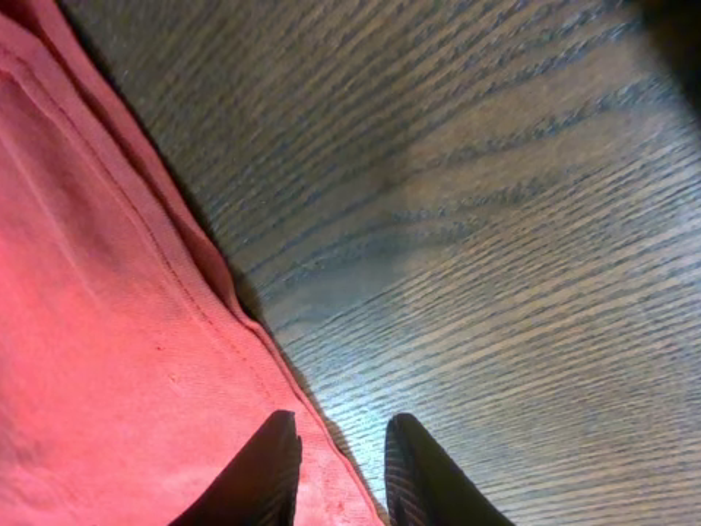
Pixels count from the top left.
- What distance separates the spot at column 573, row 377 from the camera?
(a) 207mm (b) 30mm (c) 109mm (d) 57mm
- (c) 109mm
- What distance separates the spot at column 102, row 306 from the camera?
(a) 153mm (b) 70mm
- (a) 153mm
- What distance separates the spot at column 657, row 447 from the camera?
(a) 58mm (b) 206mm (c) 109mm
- (c) 109mm
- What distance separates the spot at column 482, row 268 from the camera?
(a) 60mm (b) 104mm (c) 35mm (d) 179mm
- (b) 104mm
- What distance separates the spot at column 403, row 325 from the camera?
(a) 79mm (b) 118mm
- (b) 118mm
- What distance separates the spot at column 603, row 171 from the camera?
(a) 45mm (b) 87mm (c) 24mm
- (b) 87mm
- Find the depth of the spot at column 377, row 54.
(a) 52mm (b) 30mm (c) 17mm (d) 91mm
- (d) 91mm
